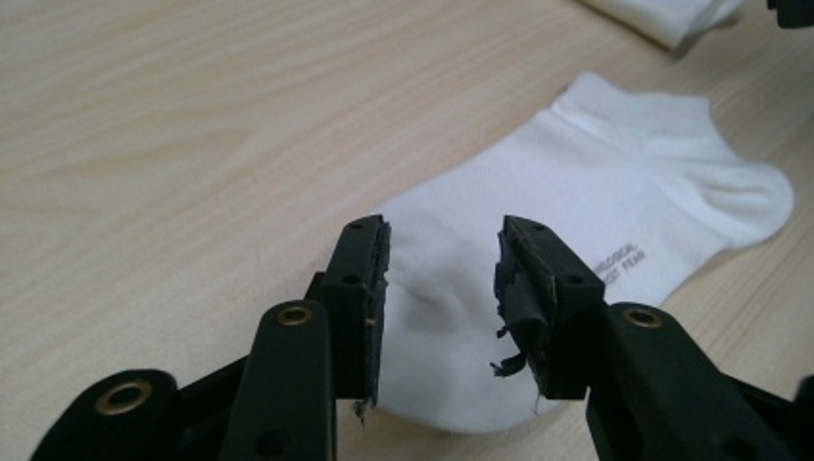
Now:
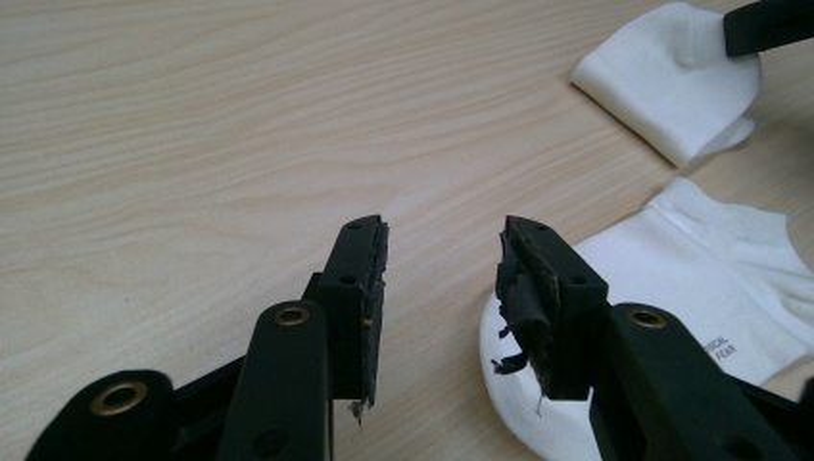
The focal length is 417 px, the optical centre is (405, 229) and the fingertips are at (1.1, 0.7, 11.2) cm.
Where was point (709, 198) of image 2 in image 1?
[619, 91]
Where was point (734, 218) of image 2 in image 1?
[647, 109]
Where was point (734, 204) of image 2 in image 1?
[647, 94]
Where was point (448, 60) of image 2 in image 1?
out of view
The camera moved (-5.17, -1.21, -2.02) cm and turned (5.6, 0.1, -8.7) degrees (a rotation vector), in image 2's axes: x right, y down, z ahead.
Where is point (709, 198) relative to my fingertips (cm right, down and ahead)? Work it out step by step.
In image 1: (619, 91)
Lens distortion: small
With the camera's turn undone = (619, 91) rotated by (-5.6, -0.1, 8.7) degrees = (628, 168)
Parallax in x = 628 − 709 = -81 px
Pixels from centre = 628 − 405 = 223 px
Depth = (focal length × move right − pixels from centre × move ahead) ÷ parallax = (417 × (-5.17) − 223 × (-2.02)) ÷ (-81) = (-2155.89 − (-450.46)) ÷ (-81) = -1705.43 ÷ (-81) = 21.1 cm
Right of the camera ≈ 15.6 cm
Down from the camera ≈ -1.6 cm
From the fingertips = (right, down, depth) − fingertips = (15.6, -1.6, 21.1) − (1.1, 0.7, 11.2) = (14.5, -2.3, 9.9) cm
Is that point where the fingertips would close? no
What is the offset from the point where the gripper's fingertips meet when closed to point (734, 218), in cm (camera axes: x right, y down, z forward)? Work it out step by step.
In image 1: (647, 109)
Lens distortion: small
With the camera's turn undone = (647, 109) rotated by (-5.6, -0.1, 8.7) degrees = (654, 189)
Parallax in x = 654 − 734 = -80 px
Pixels from centre = 654 − 405 = 249 px
Depth = (focal length × move right − pixels from centre × move ahead) ÷ parallax = (417 × (-5.17) − 249 × (-2.02)) ÷ (-80) = (-2155.89 − (-502.98)) ÷ (-80) = -1652.91 ÷ (-80) = 20.7 cm
Right of the camera ≈ 16.5 cm
Down from the camera ≈ -0.6 cm
From the fingertips = (right, down, depth) − fingertips = (16.5, -0.6, 20.7) − (1.1, 0.7, 11.2) = (15.4, -1.3, 9.5) cm
Is that point where the fingertips would close? no
